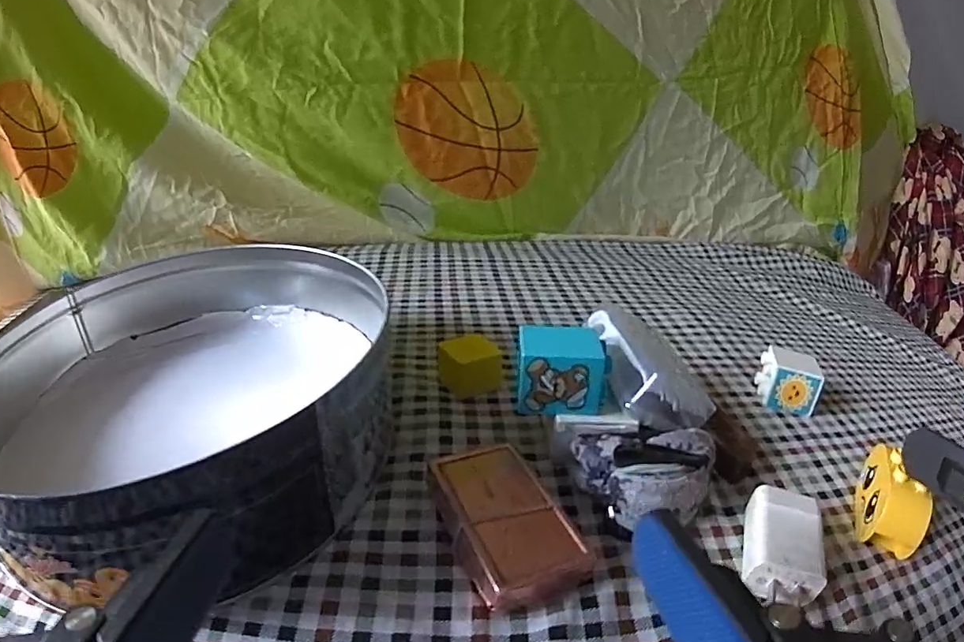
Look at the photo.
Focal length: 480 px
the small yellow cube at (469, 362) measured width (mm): 38
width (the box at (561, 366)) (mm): 40
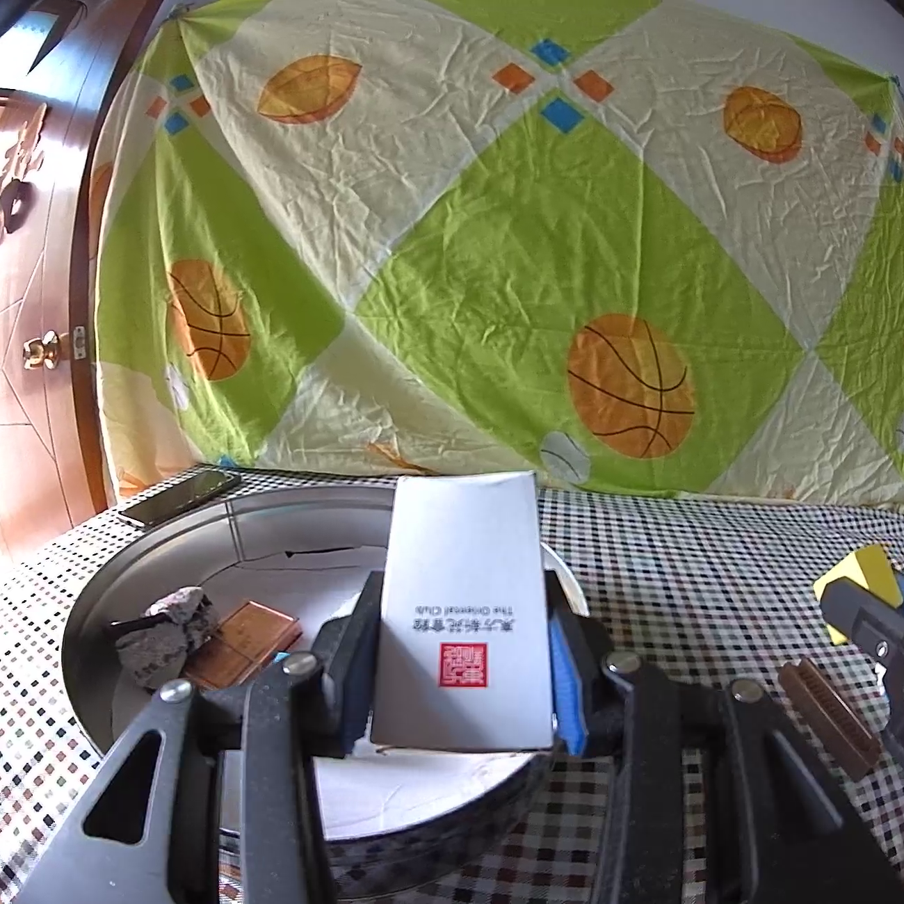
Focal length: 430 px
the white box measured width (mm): 39
